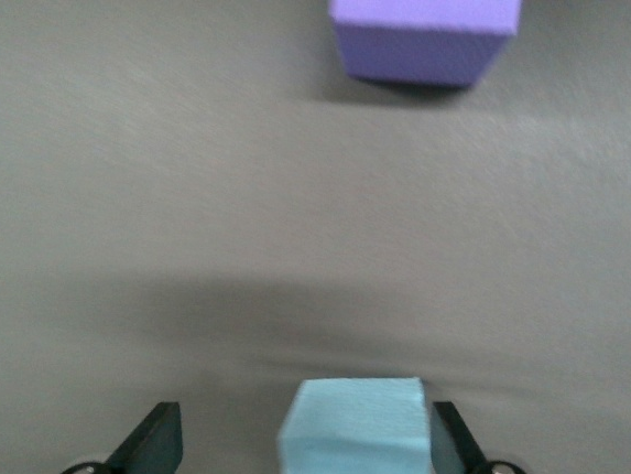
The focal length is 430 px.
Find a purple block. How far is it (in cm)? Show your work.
Location: (424, 39)
Opposite edges: (337, 44), (506, 44)
Size in pixels = 506 − 337 = 169 px
True size ≈ 6.2 cm
Distance from the camera = focal length × true size ÷ size in pixels = 430 × 6.2 ÷ 169 = 15.8 cm
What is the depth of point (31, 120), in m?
0.225
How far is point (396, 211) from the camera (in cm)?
20.6
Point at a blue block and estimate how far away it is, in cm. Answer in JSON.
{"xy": [352, 454], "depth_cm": 16.3}
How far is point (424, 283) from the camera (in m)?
0.208
